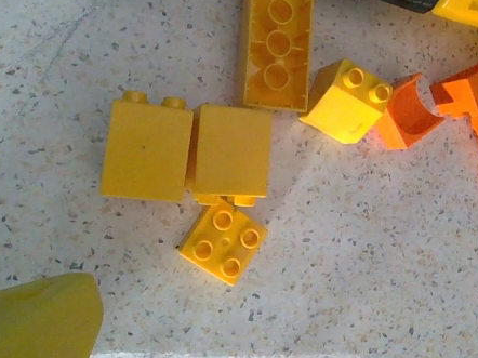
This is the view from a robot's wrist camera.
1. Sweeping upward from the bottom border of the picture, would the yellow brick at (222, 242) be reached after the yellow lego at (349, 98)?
no
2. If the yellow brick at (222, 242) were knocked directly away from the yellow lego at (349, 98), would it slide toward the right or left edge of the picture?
left
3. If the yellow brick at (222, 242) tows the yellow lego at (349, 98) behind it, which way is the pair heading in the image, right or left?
left
